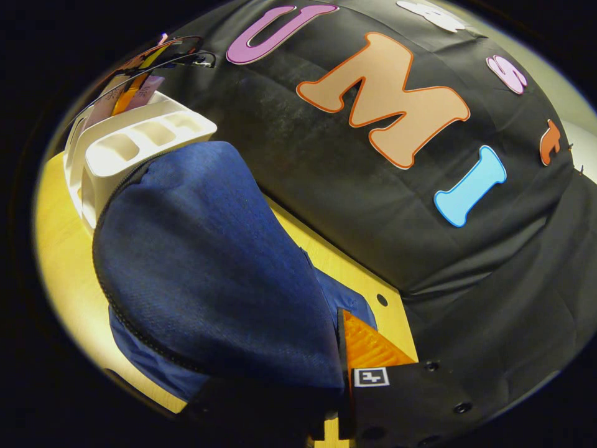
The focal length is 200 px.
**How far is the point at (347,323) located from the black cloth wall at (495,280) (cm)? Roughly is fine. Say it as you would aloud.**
Eighty-four centimetres.

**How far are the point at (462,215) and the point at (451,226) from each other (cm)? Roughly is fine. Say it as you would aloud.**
Five centimetres.

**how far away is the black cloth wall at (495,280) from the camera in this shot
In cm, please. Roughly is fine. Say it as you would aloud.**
Forty-eight centimetres.

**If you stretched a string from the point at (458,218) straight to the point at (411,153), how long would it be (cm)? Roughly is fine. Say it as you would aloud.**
Twenty-eight centimetres.

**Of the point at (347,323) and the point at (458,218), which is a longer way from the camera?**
The point at (458,218).

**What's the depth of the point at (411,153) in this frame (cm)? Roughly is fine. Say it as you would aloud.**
Forty centimetres.

